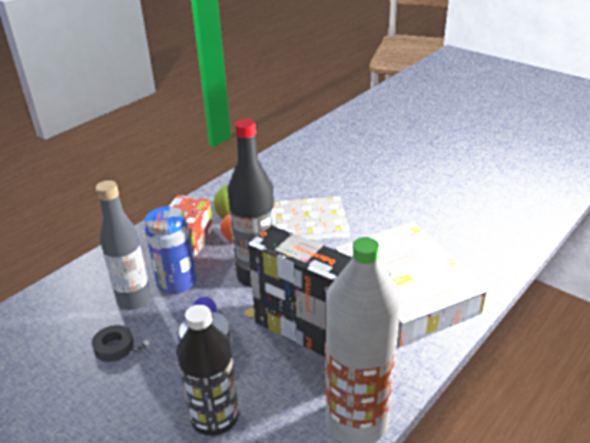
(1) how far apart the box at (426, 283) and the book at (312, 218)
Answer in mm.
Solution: 310
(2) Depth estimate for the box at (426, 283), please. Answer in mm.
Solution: 1031
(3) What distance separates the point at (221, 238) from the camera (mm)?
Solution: 1240
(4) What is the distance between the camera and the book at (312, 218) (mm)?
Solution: 1261
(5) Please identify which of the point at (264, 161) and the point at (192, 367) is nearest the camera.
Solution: point at (192, 367)
